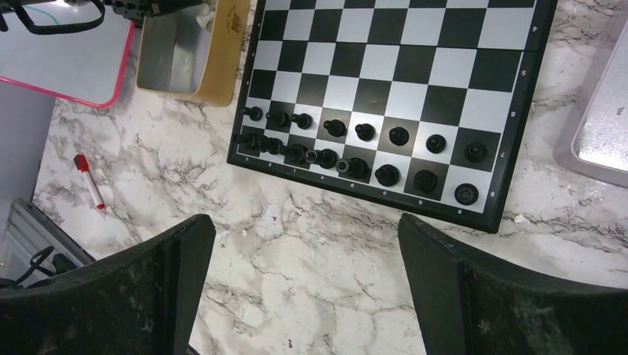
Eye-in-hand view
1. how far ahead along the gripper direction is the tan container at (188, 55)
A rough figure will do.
32 centimeters
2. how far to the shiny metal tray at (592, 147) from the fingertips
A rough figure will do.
23 centimeters
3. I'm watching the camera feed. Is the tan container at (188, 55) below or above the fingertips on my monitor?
above
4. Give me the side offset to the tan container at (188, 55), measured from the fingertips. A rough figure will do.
16 centimeters left
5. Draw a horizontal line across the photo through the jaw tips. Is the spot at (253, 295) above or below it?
below
